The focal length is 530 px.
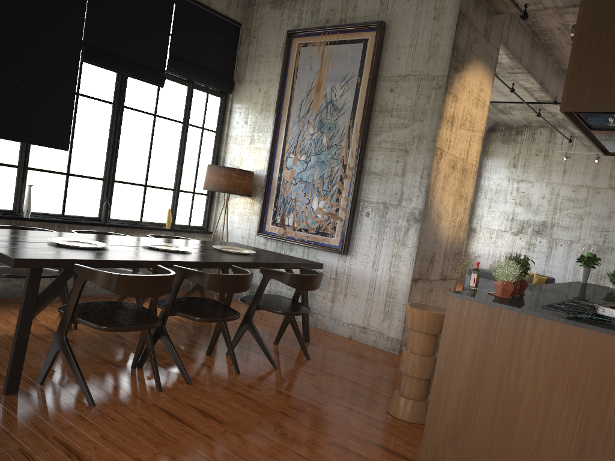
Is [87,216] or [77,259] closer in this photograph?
[77,259]

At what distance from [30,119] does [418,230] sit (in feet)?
16.0

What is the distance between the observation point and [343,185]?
7.27m

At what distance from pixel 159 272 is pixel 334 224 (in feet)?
10.9

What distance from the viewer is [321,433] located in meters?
4.03

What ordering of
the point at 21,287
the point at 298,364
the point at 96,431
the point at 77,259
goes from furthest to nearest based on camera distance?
the point at 21,287 → the point at 298,364 → the point at 77,259 → the point at 96,431

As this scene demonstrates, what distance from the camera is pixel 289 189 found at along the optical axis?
7.86 meters

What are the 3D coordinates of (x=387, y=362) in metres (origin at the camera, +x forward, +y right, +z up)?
(6.32, 0.94, -1.36)

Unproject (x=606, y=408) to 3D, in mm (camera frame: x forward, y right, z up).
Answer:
(3032, 1702, -917)

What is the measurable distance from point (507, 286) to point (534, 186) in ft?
46.1

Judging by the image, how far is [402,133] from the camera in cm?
683

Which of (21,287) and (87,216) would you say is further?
(87,216)

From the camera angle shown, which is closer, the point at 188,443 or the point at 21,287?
the point at 188,443

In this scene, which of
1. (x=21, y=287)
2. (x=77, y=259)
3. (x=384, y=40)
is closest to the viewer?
(x=77, y=259)

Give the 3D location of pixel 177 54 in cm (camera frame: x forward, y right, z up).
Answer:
(779, -190, 283)

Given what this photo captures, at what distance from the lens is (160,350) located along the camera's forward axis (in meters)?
5.42

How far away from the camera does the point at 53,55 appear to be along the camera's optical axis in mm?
6437

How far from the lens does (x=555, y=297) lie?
14.4 ft

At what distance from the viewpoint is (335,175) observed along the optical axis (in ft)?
24.2

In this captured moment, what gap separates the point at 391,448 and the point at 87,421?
217 cm

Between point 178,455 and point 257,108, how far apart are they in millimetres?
6133

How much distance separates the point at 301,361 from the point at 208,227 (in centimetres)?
386

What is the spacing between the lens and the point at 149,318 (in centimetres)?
434
